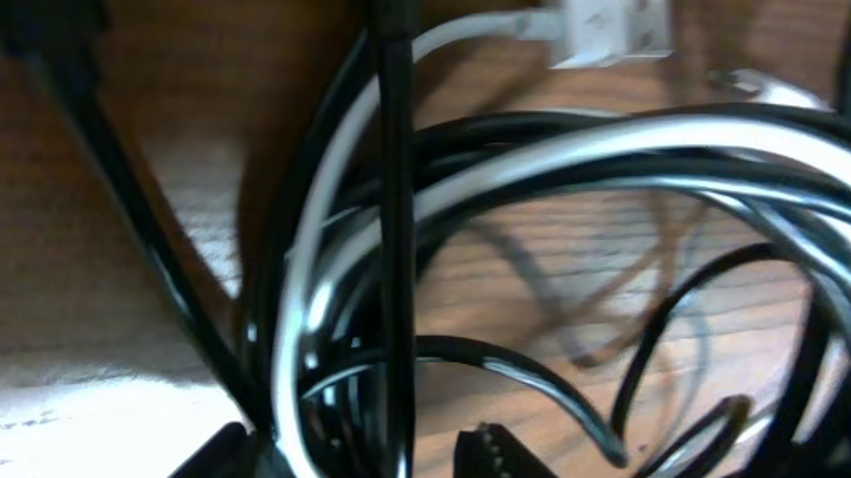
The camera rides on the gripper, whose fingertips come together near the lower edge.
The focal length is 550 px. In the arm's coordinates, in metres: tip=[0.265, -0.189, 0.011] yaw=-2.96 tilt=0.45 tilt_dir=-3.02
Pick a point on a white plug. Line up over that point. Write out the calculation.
White plug: pixel (615, 15)
Where the gripper would land: (342, 423)
Gap right in the image: about 0.058 m
Gap up in the image: about 0.069 m
Image right, in the arm's axes = (cos(yaw), sin(yaw)) = (cos(-2.96), sin(-2.96)) = (-0.984, -0.181)
Image up, in the arm's axes = (-sin(yaw), cos(yaw)) = (0.181, -0.984)
Move = gap right * image right + gap up * image up = 0.058 * (-0.984, -0.181) + 0.069 * (0.181, -0.984) = (-0.045, -0.078) m
Target = tip + move = (0.265, -0.189) + (-0.045, -0.078) = (0.220, -0.267) m
Distance to move = sqrt((-0.045)^2 + (-0.078)^2) = 0.090 m
Lined up before the move (within 0.02 m)? 0.090 >= 0.02, so no
